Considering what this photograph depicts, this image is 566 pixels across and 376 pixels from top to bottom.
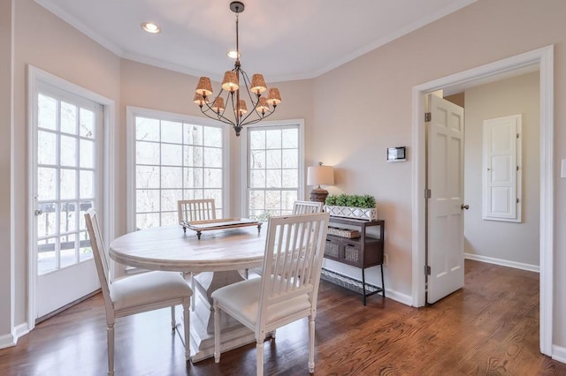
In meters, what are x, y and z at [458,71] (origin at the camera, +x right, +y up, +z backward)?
(1.52, 1.01, -2.32)

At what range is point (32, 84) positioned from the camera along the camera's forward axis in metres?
2.18

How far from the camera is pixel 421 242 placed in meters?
2.64

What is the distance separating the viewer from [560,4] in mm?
1822

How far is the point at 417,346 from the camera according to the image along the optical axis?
1.99 metres

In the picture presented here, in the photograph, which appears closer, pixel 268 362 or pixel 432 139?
pixel 268 362

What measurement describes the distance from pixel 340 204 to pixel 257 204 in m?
1.41

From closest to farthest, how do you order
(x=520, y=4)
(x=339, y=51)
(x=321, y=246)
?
(x=321, y=246)
(x=520, y=4)
(x=339, y=51)

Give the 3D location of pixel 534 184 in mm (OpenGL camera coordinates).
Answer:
(3489, 43, -3703)

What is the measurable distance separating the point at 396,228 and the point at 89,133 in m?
3.46

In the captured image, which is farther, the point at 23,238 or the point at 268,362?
the point at 23,238

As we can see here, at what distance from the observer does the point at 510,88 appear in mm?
3914

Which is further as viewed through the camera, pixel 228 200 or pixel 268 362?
pixel 228 200

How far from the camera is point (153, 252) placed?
1551mm

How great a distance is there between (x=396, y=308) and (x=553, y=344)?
3.55 ft

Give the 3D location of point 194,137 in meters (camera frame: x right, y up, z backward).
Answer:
(-1.26, 0.72, -3.80)

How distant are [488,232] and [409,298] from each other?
95.8 inches

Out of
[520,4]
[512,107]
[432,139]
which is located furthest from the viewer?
[512,107]

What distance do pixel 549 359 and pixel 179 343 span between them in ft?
8.56

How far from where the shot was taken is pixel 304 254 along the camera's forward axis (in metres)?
1.60

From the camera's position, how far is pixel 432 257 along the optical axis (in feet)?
8.89

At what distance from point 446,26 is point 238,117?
203cm

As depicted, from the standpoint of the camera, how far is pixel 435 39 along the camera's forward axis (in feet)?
8.11
